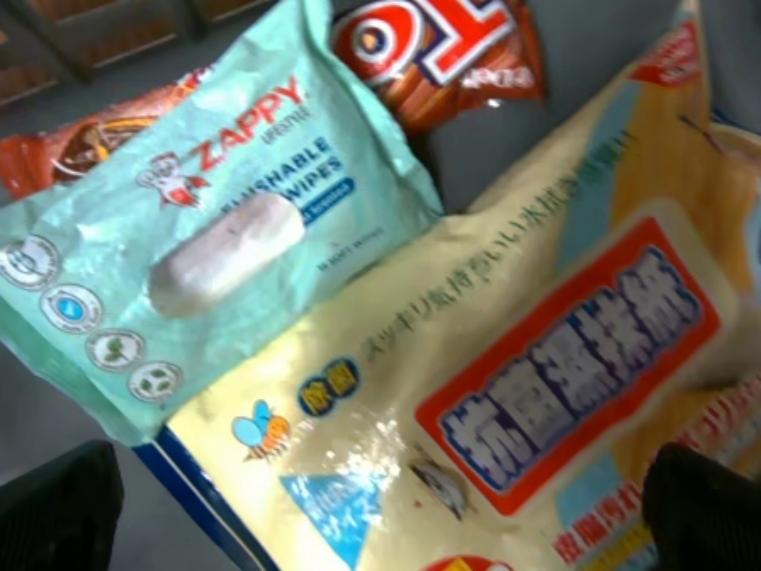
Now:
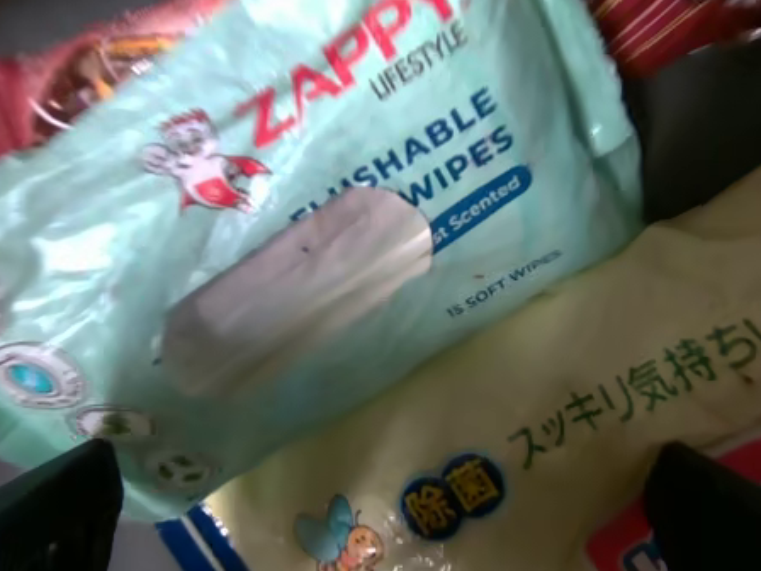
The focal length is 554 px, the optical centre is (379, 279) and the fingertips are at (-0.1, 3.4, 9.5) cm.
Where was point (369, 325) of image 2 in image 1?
[271, 274]
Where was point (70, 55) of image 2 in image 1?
[78, 131]
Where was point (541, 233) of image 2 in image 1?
[366, 216]
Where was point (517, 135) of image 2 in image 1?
[342, 161]
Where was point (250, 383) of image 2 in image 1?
[202, 311]
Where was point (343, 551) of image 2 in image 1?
[265, 435]
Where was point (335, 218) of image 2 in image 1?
[247, 212]
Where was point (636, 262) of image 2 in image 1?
[423, 234]
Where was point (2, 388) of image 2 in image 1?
[52, 316]
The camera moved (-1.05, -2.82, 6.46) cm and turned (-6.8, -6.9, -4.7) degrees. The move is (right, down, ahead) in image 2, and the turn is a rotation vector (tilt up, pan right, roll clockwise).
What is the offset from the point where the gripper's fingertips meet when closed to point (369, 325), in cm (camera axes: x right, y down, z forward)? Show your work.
Same point in image 1: (271, 274)
Lens distortion: small
Without the rotation = (271, 274) rotated by (6.8, 6.9, 4.7) degrees = (342, 202)
Shift in y = 202 - 325 = -123 px
Pixels from centre = 202 - 279 = -77 px
Depth = (focal length · move down - pixels from centre · move ahead) / shift = (554 · (-2.82) - (-77) · 6.46) / (-123) = (-1562.28 - (-497.42)) / (-123) = -1064.86 / (-123) = 8.7 cm
Right of the camera = (x - centre x) · depth / focal length = (369 - 379) · 8.7 / 554 = -0.2 cm
Down from the camera = (y - centre y) · depth / focal length = (325 - 279) · 8.7 / 554 = 0.7 cm
Offset = (right, down, depth) - fingertips = (-0.2, 0.7, 8.7) - (-0.1, 3.4, 9.5) = (-0.1, -2.7, -0.8) cm
Is that point where the fingertips would close? no
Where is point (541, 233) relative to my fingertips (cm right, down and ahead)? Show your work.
Same point in image 1: (366, 216)
Lens distortion: small
Without the rotation = (366, 216) rotated by (6.8, 6.9, 4.7) degrees = (441, 150)
Shift in x = 441 - 541 = -100 px
Pixels from centre = 441 - 379 = 62 px
Depth = (focal length · move right - pixels from centre · move ahead) / shift = (554 · (-1.05) - 62 · 6.46) / (-100) = (-581.7 - 400.52) / (-100) = -982.22 / (-100) = 9.8 cm
Right of the camera = (x - centre x) · depth / focal length = (541 - 379) · 9.8 / 554 = 2.9 cm
Down from the camera = (y - centre y) · depth / focal length = (233 - 279) · 9.8 / 554 = -0.8 cm
Offset = (right, down, depth) - fingertips = (2.9, -0.8, 9.8) - (-0.1, 3.4, 9.5) = (3.0, -4.2, 0.3) cm
Is that point where the fingertips would close? no
